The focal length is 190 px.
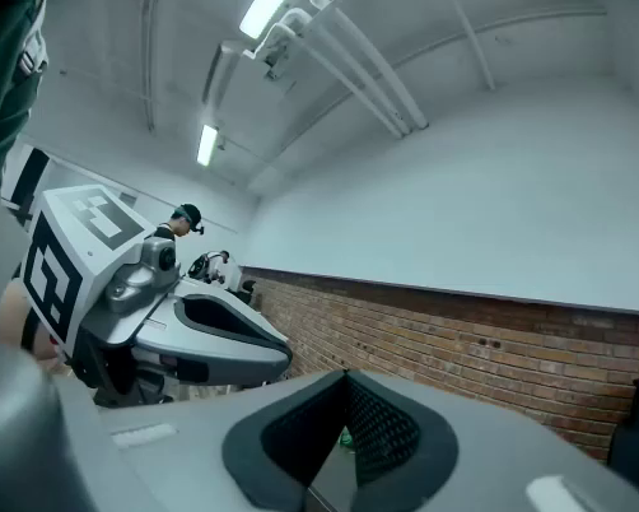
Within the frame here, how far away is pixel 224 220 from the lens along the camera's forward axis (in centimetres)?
418.1

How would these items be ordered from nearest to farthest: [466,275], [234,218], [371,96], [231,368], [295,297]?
[231,368], [466,275], [371,96], [295,297], [234,218]

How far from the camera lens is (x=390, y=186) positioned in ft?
4.532

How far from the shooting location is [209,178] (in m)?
3.998

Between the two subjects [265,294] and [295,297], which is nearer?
[295,297]

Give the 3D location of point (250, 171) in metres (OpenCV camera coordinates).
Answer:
(-1.362, -1.640, 3.597)

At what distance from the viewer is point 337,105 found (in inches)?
68.05

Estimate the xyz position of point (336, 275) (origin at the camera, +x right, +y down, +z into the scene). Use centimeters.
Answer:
(13.5, 15.6, 152.0)

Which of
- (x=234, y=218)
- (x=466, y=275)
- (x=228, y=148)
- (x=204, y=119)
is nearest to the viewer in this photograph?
(x=466, y=275)

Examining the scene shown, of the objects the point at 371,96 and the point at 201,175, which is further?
the point at 201,175

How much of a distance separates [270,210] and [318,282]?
2.219 m

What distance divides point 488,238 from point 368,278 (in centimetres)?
75.4

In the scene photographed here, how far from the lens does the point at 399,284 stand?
1.047 metres

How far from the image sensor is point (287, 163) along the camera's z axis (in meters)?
3.013

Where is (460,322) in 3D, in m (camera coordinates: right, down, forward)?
(0.728, 0.342, 0.801)

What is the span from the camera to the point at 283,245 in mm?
2566

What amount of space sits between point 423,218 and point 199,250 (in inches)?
168.07

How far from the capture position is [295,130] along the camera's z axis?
2352 millimetres

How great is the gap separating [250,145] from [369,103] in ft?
7.513

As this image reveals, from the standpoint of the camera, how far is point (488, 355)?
24.78 inches

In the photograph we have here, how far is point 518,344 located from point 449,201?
0.842 metres

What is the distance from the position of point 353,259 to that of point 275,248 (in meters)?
1.580

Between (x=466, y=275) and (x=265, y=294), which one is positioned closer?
(x=466, y=275)
